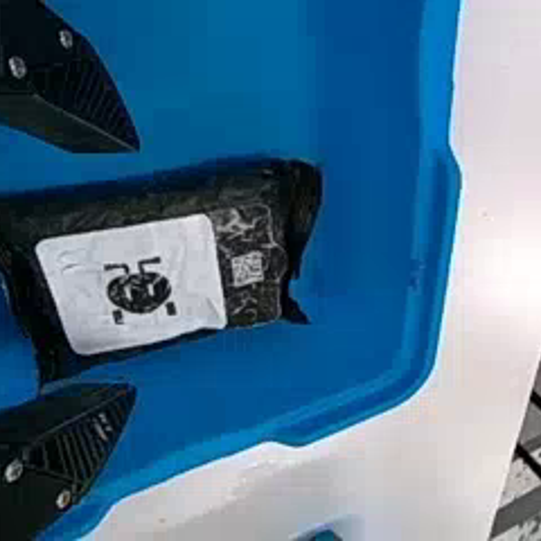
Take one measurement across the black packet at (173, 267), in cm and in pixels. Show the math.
Physical size ≈ 12.3 cm
Edges: (4, 289), (302, 252)
Size in pixels = √((302 - 4)² + (289 - 252)²) = 300 px
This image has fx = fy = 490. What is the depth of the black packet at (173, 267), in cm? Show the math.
Depth = focal length · physical size / size in pixels = 490 · 12.3 / 300 = 20.1 cm
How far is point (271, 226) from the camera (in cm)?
20.8
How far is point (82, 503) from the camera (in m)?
0.197
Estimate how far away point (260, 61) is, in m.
0.203
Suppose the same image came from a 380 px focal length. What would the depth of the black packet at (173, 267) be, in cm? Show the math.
Depth = focal length · physical size / size in pixels = 380 · 12.3 / 300 = 15.6 cm
